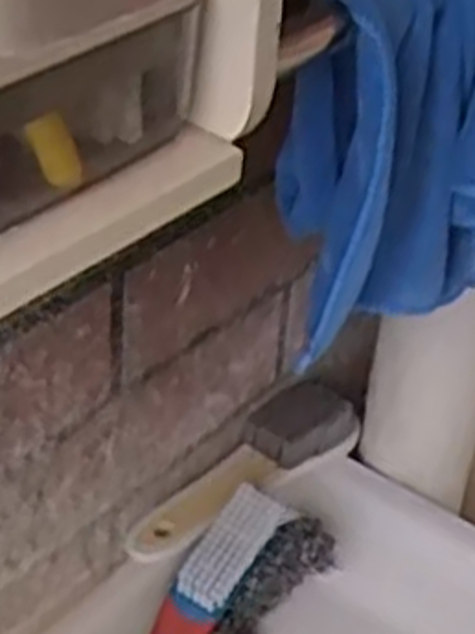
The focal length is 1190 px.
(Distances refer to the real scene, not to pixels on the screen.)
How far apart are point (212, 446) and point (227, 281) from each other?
120mm

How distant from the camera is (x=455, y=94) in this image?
512 millimetres

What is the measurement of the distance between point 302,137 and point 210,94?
10.8 cm

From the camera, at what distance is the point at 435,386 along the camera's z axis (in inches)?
28.36

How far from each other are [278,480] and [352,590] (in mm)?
80

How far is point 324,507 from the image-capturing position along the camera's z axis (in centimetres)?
72.7

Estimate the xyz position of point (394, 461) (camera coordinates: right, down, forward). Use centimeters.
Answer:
(10.1, 9.3, 76.0)

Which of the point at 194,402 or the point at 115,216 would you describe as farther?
the point at 194,402

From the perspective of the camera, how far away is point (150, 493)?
68.4 centimetres

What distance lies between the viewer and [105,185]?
37.6 centimetres

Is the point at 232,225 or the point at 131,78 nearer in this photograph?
the point at 131,78

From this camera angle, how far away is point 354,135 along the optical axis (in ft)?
1.609

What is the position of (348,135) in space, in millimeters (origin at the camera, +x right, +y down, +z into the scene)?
(46, -75, 496)

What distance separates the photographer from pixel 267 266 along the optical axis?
26.52 inches

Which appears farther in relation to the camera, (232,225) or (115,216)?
(232,225)

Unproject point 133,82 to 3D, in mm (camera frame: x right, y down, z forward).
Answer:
(-32, -73, 378)

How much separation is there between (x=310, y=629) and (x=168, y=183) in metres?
0.381

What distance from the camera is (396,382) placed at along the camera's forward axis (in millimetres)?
741

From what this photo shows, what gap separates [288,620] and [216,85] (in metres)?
0.384

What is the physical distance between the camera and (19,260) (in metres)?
0.338

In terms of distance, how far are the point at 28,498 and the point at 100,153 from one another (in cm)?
25.4
